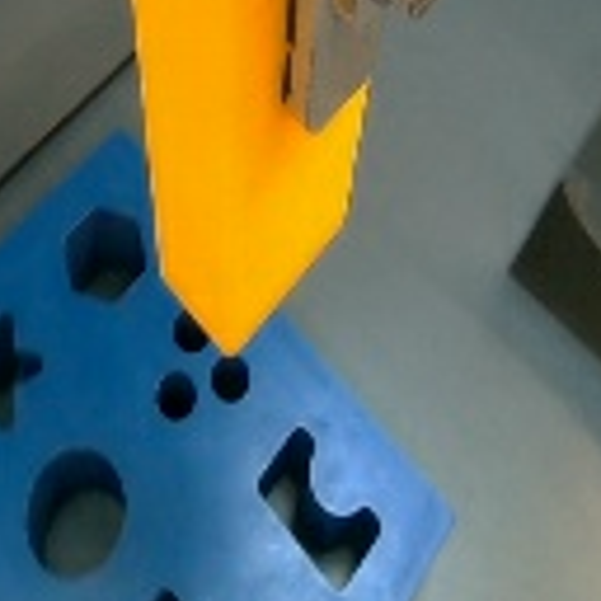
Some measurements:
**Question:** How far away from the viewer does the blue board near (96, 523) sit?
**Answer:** 37.3 cm

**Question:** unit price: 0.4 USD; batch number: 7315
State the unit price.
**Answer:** 0.4 USD

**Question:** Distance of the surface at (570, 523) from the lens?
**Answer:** 41.0 cm

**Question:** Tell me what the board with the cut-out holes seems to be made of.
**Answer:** It seems to be made of smooth, hard plastic.

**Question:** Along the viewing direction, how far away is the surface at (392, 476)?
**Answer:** 35.2 cm

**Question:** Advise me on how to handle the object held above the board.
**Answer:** Grip it firmly and keep it upright, lowering it slowly so its pointed end doesn't knock the board.

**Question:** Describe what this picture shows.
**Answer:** A gripper holds an orange, pointed-ended piece above a blue board with holes of various shapes, on a grey surface.

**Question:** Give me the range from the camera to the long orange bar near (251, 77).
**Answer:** 12.9 cm

